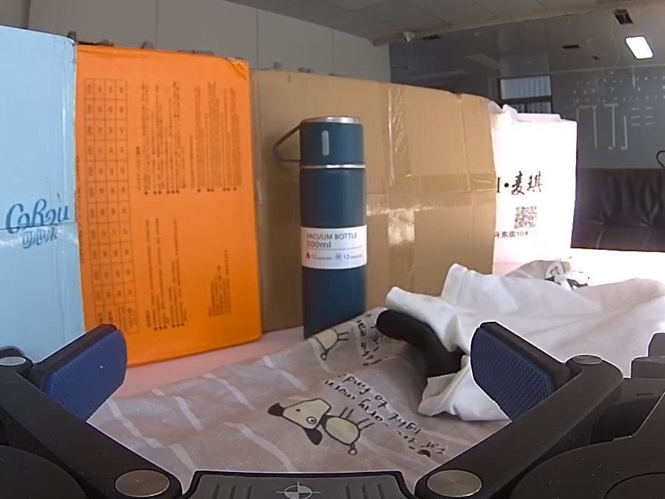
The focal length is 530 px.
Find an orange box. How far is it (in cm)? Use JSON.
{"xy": [165, 179], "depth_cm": 47.0}
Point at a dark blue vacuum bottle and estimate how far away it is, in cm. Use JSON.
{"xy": [332, 156], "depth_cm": 49.7}
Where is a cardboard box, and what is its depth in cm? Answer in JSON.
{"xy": [431, 173], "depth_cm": 68.3}
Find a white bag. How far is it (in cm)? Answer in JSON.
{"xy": [533, 147], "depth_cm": 84.0}
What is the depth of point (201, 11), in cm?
466.0
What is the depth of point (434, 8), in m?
5.134
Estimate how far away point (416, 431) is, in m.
0.294
